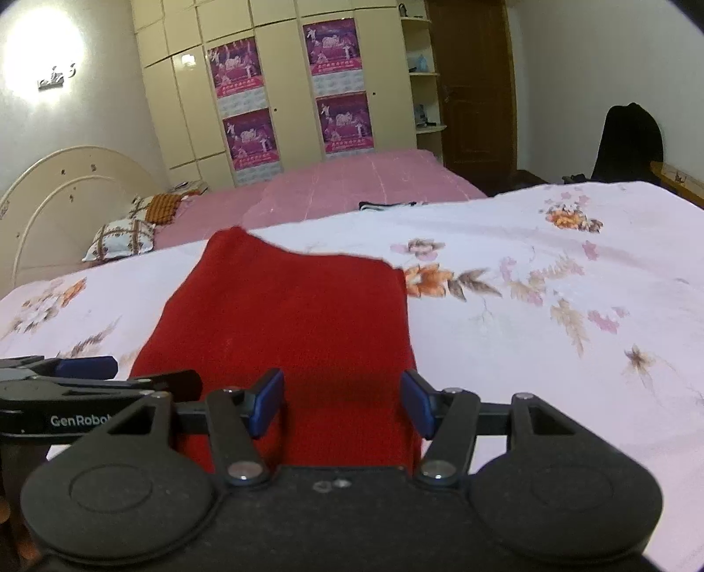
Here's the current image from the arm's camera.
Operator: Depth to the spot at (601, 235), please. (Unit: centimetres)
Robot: 30.6 cm.
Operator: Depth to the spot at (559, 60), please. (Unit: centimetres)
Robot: 162.9 cm.
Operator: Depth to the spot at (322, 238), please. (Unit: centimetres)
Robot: 42.0 cm.
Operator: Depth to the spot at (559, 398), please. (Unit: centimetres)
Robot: 17.4 cm.
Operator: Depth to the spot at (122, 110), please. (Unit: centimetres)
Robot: 161.4 cm.
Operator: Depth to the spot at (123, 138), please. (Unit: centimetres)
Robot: 166.9 cm.
